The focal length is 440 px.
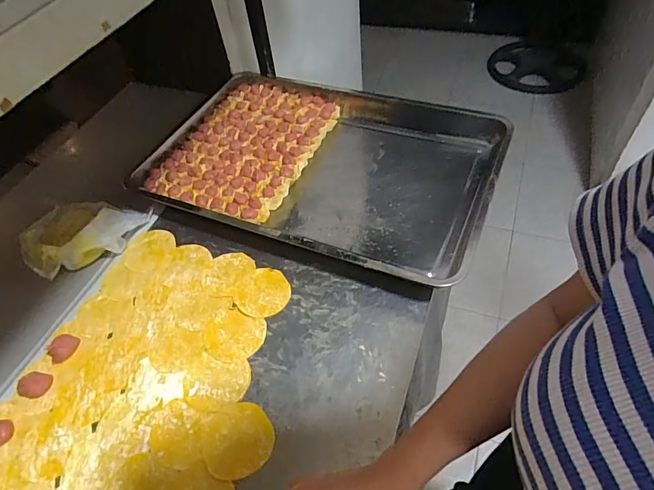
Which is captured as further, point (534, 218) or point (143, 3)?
point (534, 218)

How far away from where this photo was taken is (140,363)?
588mm

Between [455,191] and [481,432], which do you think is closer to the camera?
[481,432]

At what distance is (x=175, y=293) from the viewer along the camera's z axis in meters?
0.658

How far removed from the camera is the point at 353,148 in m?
0.815

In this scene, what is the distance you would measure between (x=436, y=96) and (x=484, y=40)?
369mm

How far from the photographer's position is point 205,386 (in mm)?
562

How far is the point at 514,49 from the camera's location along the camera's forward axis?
89.37 inches

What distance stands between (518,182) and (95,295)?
5.312 feet

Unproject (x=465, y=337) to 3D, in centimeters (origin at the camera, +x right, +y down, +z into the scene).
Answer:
(44.6, 29.6, 141.6)

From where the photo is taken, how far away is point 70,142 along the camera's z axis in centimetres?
83.4

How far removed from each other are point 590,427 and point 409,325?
396 mm

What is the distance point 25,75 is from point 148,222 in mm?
274

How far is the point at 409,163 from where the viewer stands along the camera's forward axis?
2.583ft

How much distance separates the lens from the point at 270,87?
0.920 meters

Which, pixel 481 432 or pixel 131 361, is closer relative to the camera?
pixel 481 432

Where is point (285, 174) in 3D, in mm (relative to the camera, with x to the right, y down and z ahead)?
(-73, -123, 765)

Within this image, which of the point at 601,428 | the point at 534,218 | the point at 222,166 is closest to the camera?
the point at 601,428

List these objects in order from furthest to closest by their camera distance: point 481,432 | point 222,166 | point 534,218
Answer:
point 534,218 > point 222,166 > point 481,432

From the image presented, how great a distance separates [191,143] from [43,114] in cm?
25.4

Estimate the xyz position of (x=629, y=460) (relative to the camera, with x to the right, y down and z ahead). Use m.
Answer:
(0.123, 0.087, 0.178)

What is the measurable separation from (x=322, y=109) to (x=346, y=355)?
49.8 cm

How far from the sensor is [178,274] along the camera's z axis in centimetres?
68.0
